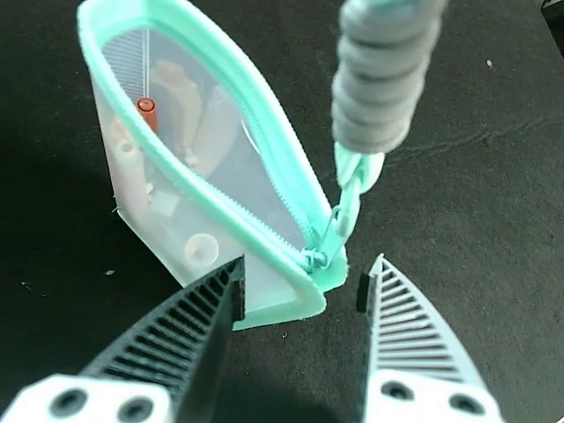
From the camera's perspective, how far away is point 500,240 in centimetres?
40.4

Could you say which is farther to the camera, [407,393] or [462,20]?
[462,20]

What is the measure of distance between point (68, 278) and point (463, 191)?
0.360 meters

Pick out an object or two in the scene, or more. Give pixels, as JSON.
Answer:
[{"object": "grey ribbed sleeve", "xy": [383, 74]}, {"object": "teal cord", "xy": [352, 176]}, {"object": "pouch", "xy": [221, 176]}, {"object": "red-capped pen", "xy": [147, 106]}]

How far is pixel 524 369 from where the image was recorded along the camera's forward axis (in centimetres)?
38.5

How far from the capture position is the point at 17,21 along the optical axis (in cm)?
30.4

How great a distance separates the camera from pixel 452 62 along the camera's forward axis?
43.2 centimetres

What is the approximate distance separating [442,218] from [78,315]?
0.324 metres

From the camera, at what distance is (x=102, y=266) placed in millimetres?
289

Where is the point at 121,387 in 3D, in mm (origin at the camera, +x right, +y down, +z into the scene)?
(-27, 33, 73)

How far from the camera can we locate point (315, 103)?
0.370 m

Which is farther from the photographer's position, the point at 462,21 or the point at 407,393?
the point at 462,21

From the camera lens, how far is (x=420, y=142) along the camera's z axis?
398mm

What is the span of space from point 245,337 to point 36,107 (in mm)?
232

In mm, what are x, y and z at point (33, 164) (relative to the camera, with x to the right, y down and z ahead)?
(-172, -29, 289)

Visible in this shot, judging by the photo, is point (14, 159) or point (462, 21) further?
point (462, 21)

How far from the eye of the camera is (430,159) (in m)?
0.397

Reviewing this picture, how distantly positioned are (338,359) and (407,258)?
0.111 m
